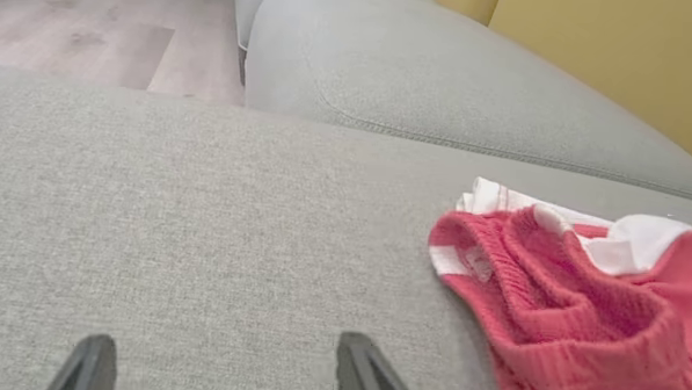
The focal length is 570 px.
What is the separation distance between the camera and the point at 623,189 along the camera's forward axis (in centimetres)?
50.2

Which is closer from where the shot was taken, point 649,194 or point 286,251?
point 286,251

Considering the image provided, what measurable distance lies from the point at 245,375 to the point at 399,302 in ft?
0.274

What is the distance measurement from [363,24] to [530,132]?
38.7 centimetres

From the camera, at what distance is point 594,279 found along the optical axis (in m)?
0.223

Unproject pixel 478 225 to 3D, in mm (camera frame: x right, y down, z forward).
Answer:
(55, 14, 260)

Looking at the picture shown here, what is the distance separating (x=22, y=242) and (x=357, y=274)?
0.464 ft

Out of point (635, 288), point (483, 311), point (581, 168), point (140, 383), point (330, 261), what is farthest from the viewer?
point (581, 168)

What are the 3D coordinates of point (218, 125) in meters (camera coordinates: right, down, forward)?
(-0.083, -0.046, 0.380)

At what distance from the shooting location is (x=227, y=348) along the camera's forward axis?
19.1cm

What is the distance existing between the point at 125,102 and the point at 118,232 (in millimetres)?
178

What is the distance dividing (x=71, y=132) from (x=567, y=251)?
25.4cm

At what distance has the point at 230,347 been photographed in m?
0.192

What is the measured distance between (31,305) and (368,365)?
14.0 cm

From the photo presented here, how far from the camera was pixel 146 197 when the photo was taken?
10.31 inches

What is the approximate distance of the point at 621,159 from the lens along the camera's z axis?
29.61 inches

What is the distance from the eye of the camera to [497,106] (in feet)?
2.480

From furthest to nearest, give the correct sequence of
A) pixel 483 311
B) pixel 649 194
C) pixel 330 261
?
1. pixel 649 194
2. pixel 330 261
3. pixel 483 311

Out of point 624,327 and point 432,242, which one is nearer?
point 624,327

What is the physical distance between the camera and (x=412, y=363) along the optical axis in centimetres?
21.3

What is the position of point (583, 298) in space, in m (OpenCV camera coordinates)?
(0.083, 0.038, 0.218)

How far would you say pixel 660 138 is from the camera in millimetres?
881

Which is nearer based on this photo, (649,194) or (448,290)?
(448,290)
